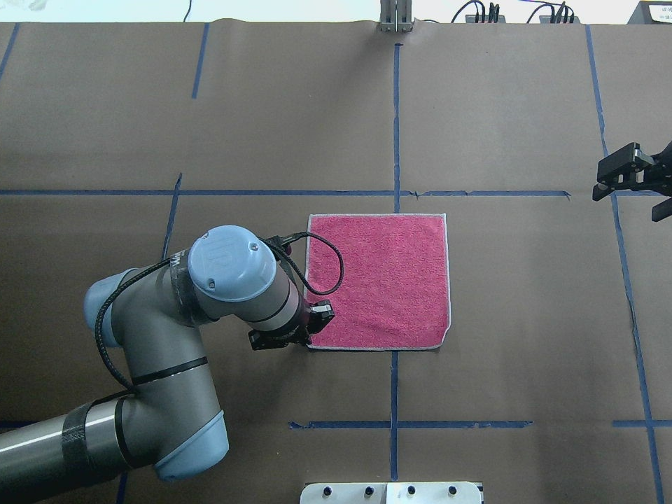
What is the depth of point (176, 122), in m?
0.943
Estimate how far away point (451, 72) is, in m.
0.992
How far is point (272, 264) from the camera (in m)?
0.523
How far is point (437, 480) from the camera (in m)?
0.720
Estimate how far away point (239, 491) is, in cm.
71.7
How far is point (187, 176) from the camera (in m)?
0.902
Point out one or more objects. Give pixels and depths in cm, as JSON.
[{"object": "aluminium frame post", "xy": [395, 16], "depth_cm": 99.2}]
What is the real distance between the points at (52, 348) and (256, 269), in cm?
54.0
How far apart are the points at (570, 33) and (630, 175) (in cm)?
57.3
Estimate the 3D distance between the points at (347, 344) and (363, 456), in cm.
17.2
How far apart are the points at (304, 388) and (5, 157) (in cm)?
71.8
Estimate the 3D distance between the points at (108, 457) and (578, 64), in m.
1.017
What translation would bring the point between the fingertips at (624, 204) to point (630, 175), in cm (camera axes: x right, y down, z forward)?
-2.2, -2.9, -6.6
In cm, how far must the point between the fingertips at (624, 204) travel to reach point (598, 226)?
22.7
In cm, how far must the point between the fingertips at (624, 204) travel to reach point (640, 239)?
23.9
